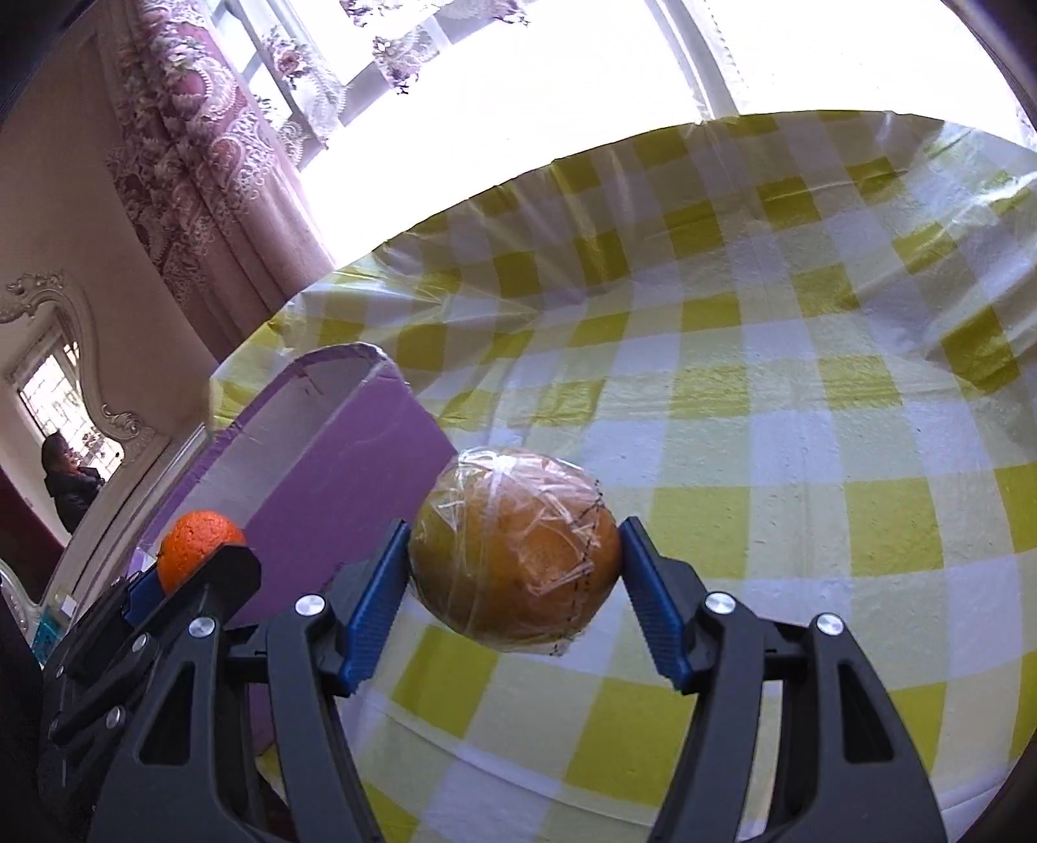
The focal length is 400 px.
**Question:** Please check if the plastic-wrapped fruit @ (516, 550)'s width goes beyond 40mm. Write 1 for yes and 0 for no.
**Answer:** 1

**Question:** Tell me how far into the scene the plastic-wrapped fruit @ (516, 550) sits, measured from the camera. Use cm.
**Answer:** 9.5cm, roughly.

